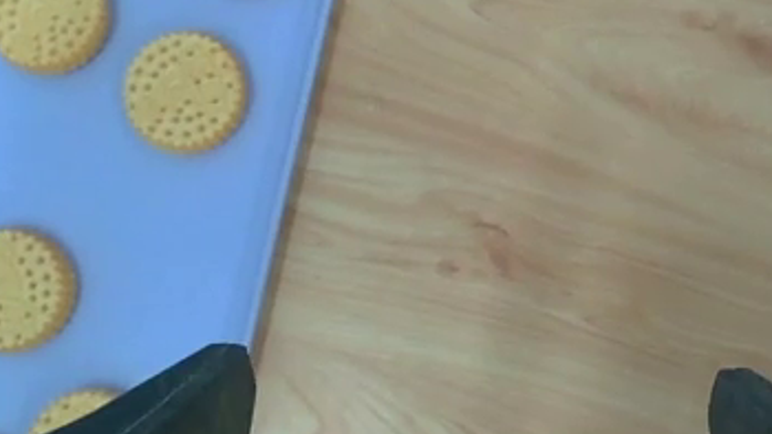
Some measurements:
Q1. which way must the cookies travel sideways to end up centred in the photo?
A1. right

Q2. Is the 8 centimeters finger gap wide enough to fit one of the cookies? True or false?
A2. true

